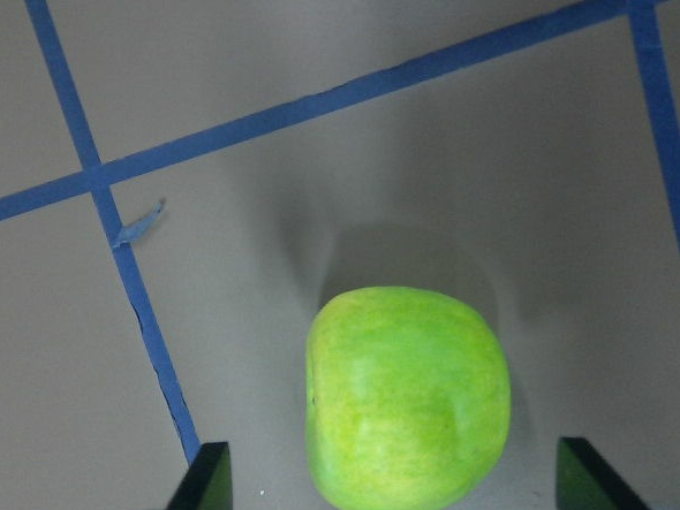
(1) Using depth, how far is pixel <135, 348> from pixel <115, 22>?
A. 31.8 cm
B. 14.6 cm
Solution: B
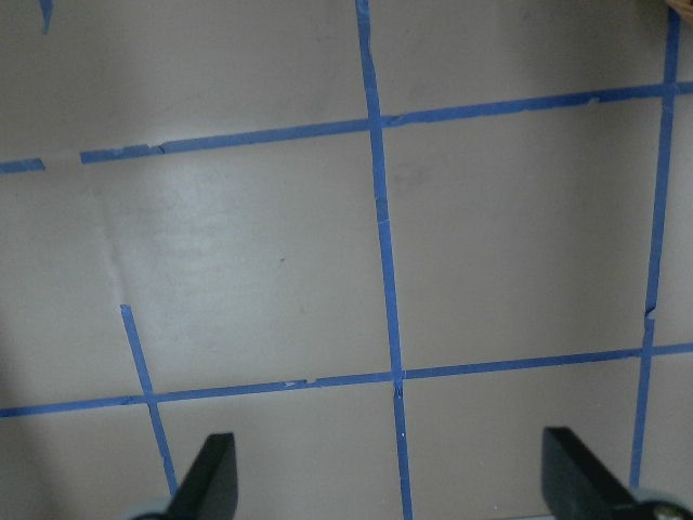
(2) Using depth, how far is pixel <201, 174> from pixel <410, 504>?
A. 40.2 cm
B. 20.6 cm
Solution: A
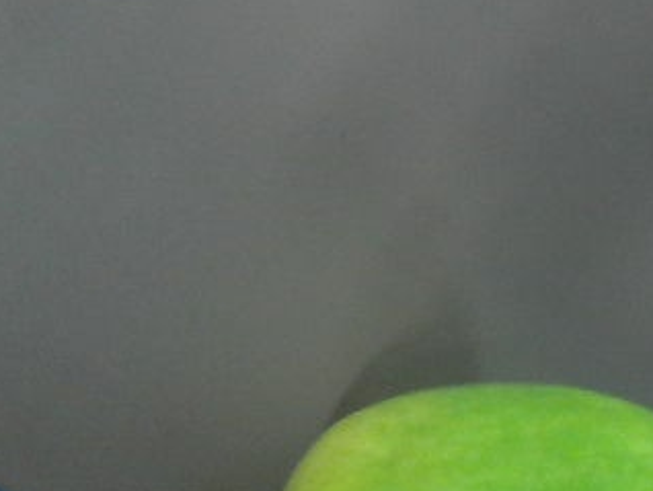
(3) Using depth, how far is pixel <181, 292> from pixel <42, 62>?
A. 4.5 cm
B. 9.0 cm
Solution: A
